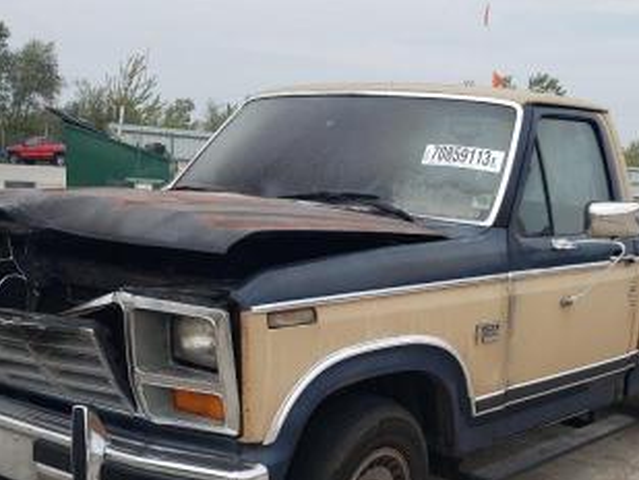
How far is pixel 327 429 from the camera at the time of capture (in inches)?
136

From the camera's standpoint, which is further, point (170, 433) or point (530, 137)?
point (530, 137)

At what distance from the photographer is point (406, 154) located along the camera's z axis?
455cm

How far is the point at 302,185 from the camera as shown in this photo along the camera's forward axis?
464cm

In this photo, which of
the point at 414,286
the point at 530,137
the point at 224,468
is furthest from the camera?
the point at 530,137

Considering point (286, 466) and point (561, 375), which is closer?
point (286, 466)

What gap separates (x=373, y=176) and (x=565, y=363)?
1240 millimetres

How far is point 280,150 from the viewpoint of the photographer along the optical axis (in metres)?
4.88

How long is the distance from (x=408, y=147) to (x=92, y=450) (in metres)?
2.09

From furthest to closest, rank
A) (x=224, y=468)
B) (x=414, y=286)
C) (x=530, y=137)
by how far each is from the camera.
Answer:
(x=530, y=137), (x=414, y=286), (x=224, y=468)

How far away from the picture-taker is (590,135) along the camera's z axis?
17.0 feet

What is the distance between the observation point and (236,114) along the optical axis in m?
5.42

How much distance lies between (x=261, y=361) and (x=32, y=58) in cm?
8086

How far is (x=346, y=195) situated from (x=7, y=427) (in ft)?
5.74

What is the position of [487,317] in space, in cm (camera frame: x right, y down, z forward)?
(68, 32, 403)

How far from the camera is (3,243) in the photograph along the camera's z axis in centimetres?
362

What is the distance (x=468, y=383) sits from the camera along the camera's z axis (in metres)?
3.95

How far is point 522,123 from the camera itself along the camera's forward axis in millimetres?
4525

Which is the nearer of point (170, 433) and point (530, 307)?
point (170, 433)

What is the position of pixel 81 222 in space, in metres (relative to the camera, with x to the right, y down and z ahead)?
(-0.76, -0.05, 3.30)

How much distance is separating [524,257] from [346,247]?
3.49ft

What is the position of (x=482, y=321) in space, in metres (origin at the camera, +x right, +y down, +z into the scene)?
(0.66, 0.33, 4.01)

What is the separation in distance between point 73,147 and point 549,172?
10.1m
